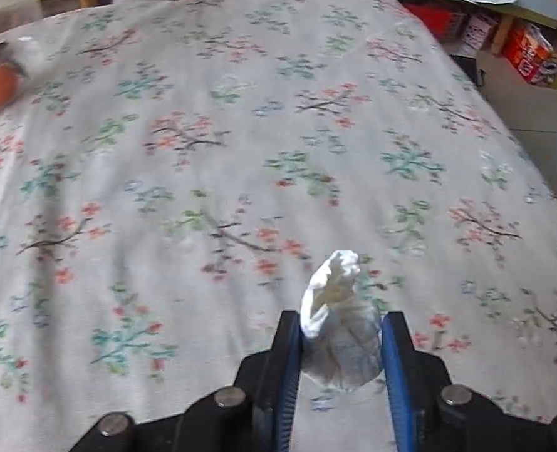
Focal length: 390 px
Order the surface at (397,14) and the crumpled white tissue at (340,329) by distance to the camera: which is closest? Reply in plain English. -> Of the surface at (397,14) and the crumpled white tissue at (340,329), the lower depth value goes to the crumpled white tissue at (340,329).
Could you work out the distance between the crumpled white tissue at (340,329) and the floral tablecloth at (168,185)? Answer in cm. No need to be exact. Reply in plain English. -> The estimated distance from the floral tablecloth at (168,185) to the crumpled white tissue at (340,329) is 16 centimetres.
Please report the distance between the lens and the floral tablecloth at (168,185). Answer in cm. No need to be exact. Reply in plain English. -> The z-distance from the camera to the floral tablecloth at (168,185) is 23 centimetres.
How far does the surface at (525,134) lie from the point of view of this shot? Answer in cm. No need to be exact. Reply in plain English. -> Looking through the camera, the surface at (525,134) is about 80 centimetres away.
The surface at (458,256) is how far from the camera? Answer in cm. No need to be exact. Reply in plain English. -> The surface at (458,256) lies at roughly 22 centimetres from the camera.
